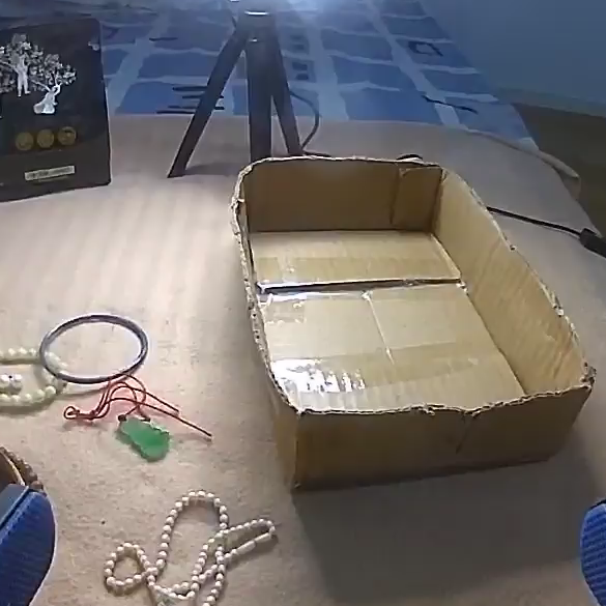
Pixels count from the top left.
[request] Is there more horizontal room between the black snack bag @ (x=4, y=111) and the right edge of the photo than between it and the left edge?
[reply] yes
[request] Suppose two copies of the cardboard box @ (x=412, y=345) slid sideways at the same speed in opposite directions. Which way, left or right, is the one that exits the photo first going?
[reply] right
